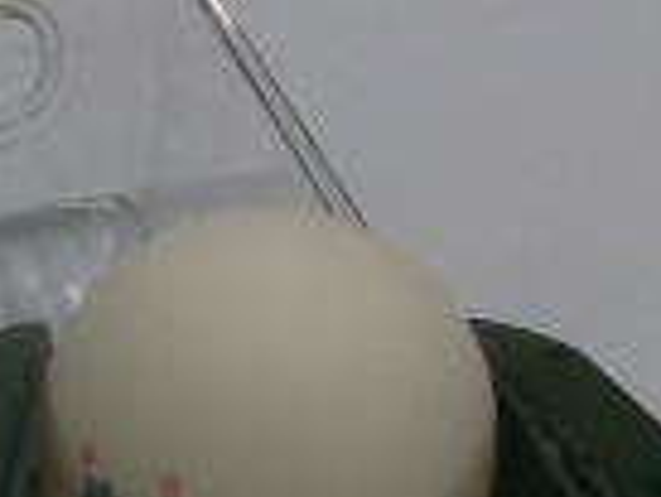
Can you see whether the spot at pixel 316,480 or the spot at pixel 2,118 is farther from the camera? spot at pixel 2,118
Is the white ball at 267,427 further away from the camera than the spot at pixel 537,301? True or false? False
Which is farther out, the spot at pixel 69,137 or the spot at pixel 619,132? spot at pixel 619,132
How far is the spot at pixel 552,229 from where the picture was taken in metres? Digits only. 0.274
How far from the white ball at 267,427 is the spot at pixel 316,480 in metres? Digits only. 0.005
How far into the scene is the spot at pixel 378,219, counting from the camera in metres? Digits only. 0.263
